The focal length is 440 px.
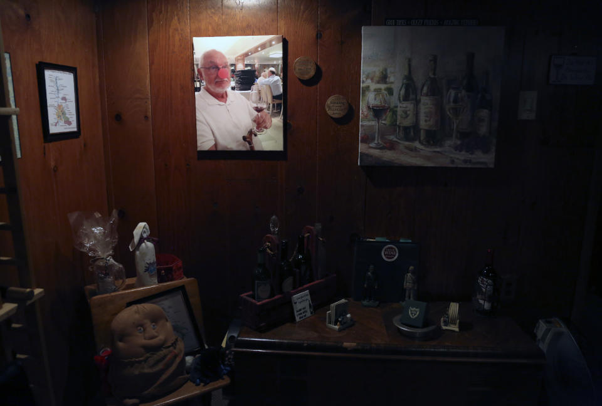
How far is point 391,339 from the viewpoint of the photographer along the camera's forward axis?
201 centimetres

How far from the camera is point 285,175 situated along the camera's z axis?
2.35 m

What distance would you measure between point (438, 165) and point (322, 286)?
2.81 feet

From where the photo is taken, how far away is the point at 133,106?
7.60 feet

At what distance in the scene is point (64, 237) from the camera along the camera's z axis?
6.57ft

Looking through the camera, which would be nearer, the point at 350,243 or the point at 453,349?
the point at 453,349

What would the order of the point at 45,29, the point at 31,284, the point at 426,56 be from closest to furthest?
the point at 31,284 < the point at 45,29 < the point at 426,56

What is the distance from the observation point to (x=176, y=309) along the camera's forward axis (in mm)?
2117

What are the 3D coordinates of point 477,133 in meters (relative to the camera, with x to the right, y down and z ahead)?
(0.88, -0.35, 2.20)

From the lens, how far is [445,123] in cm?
221

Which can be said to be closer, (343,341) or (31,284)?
(31,284)

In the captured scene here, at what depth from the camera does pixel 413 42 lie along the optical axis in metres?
2.15

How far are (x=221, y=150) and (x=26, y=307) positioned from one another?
116 cm

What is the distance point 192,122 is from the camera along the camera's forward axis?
2316 mm

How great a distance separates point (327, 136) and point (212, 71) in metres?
0.67

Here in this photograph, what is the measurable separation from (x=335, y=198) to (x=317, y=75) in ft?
2.10

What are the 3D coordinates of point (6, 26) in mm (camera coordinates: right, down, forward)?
(-1062, -637, 1600)

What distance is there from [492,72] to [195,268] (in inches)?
72.9

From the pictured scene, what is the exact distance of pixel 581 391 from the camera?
1854 millimetres

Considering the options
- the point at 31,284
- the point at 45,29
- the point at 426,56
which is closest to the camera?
the point at 31,284

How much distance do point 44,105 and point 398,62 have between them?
5.26 feet

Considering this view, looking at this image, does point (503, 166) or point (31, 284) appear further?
point (503, 166)

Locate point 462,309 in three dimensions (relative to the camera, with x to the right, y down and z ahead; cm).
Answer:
(84, 56, 232)
